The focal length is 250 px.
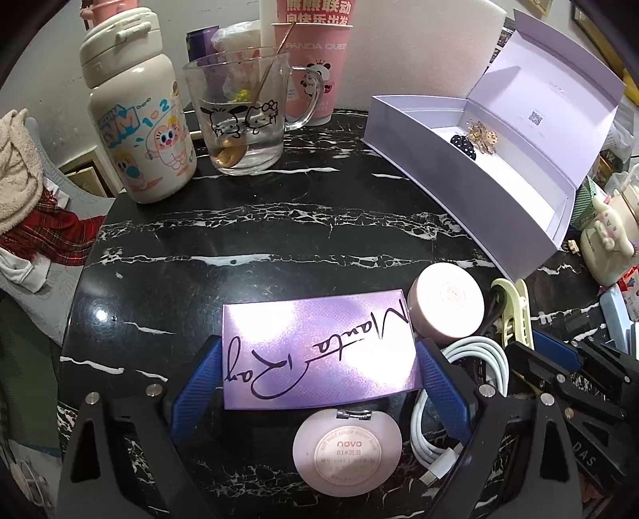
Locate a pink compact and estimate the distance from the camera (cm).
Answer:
[348, 451], 9.5 cm

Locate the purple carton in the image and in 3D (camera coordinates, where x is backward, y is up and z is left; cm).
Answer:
(320, 351), at (-10.2, -3.5, -0.1)

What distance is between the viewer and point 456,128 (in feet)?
0.99

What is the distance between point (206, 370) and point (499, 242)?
0.713 feet

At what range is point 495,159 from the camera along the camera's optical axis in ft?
0.87

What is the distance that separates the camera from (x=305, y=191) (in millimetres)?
198

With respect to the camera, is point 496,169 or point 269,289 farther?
point 496,169

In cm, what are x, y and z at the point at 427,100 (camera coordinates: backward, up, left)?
(-23.5, 21.9, -14.1)

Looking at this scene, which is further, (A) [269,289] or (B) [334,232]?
(B) [334,232]

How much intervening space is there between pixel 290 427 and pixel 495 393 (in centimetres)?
10.0

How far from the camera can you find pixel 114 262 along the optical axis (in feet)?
0.50

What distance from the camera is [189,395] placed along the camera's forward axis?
0.233 feet

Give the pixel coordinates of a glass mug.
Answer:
(244, 116)

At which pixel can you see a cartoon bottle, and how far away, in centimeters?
(140,120), 11.7 centimeters

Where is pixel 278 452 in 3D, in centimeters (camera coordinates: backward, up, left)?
(-10.2, -9.6, 2.1)

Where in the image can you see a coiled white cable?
[499,365]

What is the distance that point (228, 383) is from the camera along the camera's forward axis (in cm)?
9.3

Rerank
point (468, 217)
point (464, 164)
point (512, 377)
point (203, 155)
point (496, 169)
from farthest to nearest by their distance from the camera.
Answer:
point (496, 169), point (203, 155), point (468, 217), point (464, 164), point (512, 377)

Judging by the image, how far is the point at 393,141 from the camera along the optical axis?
21.1cm

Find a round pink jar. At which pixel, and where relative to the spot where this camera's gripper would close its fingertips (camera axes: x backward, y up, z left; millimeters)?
[447,310], offset (5, 12, -75)

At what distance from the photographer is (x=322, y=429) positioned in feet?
0.33

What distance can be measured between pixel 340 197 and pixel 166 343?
0.17 metres

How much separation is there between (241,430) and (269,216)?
14.9cm
